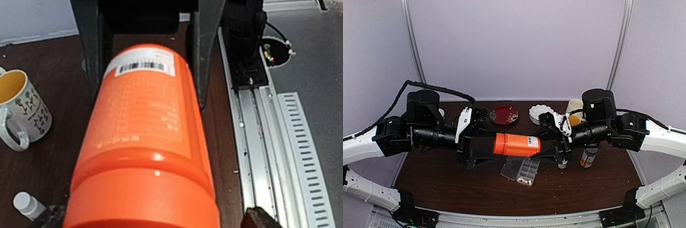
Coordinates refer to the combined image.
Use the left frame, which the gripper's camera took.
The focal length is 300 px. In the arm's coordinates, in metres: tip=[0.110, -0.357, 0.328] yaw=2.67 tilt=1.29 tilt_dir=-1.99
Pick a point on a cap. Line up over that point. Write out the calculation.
Cap: at (140, 220)
Spot straight below the gripper: (156, 224)
Gap right in the picture ≈ 0.001 m
Gap up in the picture ≈ -0.008 m
Picture right, in the arm's axes = (cos(yaw), sin(yaw)) = (cos(2.67), sin(2.67)) = (-0.891, 0.454)
Picture up, in the arm's axes = (-sin(yaw), cos(yaw)) = (-0.454, -0.891)
Move = gap right × picture right + gap up × picture up = 0.001 × (-0.891, 0.454) + (-0.008) × (-0.454, -0.891) = (0.003, 0.008) m
Goal = tip + move = (0.110, -0.357) + (0.003, 0.008) = (0.113, -0.349) m
Distance to move = √(0.003² + 0.008²) = 0.009 m
Lined up already (within 0.02 m)? 0.009 < 0.02, so yes
